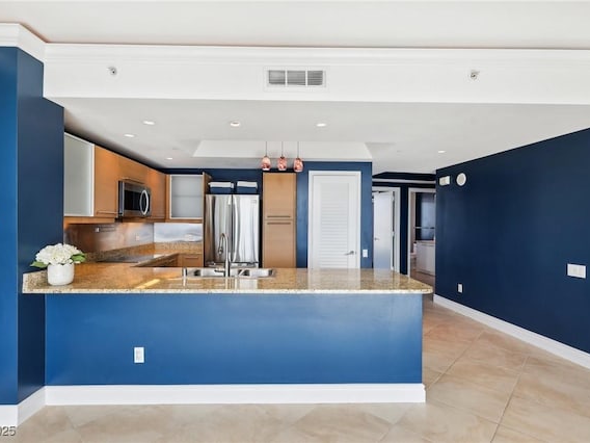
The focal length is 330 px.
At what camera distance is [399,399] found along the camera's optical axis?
2.56 m

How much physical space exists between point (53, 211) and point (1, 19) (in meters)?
1.26

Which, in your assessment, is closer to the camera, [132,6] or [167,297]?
[132,6]

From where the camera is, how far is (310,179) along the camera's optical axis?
190 inches

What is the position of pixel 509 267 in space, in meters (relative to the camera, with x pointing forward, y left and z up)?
(4.18, -2.67, -0.58)

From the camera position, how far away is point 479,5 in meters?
1.88

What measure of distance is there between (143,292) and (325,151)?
3.02 m

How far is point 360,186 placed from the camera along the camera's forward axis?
481cm

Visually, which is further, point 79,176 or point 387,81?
point 79,176

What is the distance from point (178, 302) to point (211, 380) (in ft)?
2.13

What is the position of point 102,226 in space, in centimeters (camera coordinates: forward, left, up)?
(410, 242, -6)

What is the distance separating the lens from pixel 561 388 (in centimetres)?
281

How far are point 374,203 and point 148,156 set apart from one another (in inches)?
192

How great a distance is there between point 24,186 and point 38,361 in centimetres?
126

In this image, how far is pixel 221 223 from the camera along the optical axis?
4897mm

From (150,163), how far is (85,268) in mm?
2320

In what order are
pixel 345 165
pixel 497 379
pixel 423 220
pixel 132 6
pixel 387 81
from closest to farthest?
pixel 132 6, pixel 387 81, pixel 497 379, pixel 345 165, pixel 423 220

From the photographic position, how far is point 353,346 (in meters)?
2.58

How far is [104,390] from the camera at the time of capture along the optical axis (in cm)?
246

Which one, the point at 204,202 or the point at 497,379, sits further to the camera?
the point at 204,202

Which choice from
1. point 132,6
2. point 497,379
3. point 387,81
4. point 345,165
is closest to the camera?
point 132,6

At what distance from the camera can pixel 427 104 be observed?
242 centimetres

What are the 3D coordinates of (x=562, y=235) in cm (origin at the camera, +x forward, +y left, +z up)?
(352, -280, -15)
